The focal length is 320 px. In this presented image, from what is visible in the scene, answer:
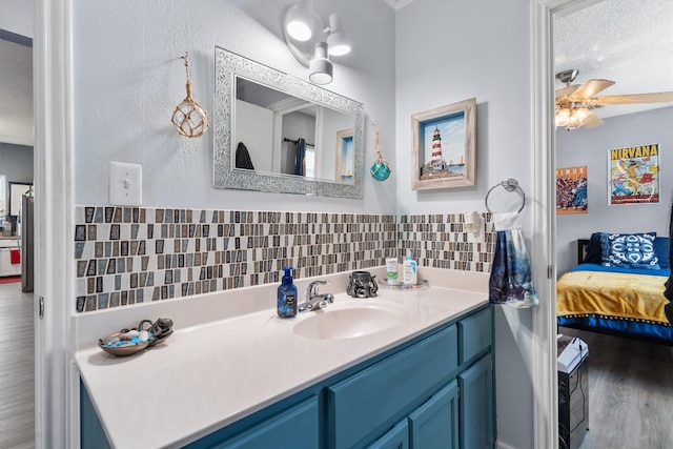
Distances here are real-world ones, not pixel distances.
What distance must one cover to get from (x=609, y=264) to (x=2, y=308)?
23.5ft

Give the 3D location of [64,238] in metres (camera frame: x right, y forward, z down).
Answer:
(-0.71, 0.84, 0.04)

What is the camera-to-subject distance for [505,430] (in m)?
1.48

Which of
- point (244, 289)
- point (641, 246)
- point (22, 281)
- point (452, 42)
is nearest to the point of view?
point (244, 289)

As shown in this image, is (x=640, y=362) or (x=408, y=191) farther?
(x=640, y=362)

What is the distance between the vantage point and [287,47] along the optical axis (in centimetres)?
137

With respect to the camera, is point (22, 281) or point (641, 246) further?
point (22, 281)

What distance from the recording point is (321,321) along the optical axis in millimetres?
1243

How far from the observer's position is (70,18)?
2.82ft

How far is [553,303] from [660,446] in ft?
3.55

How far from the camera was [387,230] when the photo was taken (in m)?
1.85

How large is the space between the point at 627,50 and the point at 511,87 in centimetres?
189

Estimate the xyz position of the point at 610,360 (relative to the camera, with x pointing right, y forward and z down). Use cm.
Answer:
(223, 265, 111)

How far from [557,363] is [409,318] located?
963 millimetres

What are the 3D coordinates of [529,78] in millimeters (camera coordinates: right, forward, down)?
(841, 1414, -637)

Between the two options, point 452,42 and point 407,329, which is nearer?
point 407,329

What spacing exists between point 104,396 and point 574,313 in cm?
332

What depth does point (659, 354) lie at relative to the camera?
273 cm

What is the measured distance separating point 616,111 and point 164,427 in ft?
17.4

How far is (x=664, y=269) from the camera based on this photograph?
3430mm

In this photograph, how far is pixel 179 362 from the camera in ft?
2.58

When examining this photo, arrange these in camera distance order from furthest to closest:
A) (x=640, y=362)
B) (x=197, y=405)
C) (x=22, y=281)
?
1. (x=22, y=281)
2. (x=640, y=362)
3. (x=197, y=405)

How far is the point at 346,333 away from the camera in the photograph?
1308 millimetres
